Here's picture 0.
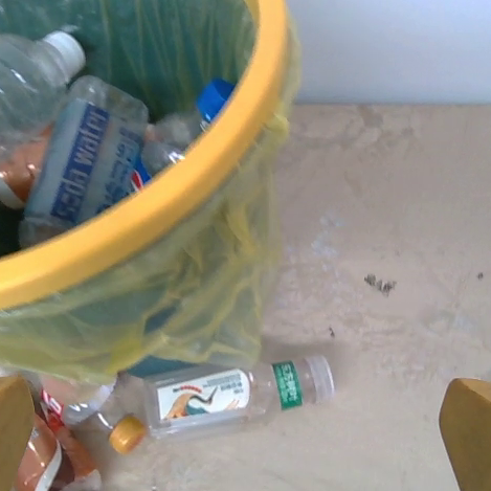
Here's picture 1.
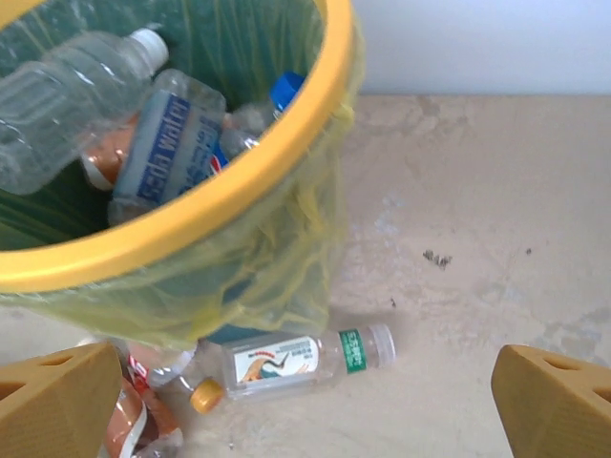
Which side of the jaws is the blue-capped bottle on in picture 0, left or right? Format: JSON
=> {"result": "left"}
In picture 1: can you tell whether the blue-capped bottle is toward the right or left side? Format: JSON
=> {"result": "left"}
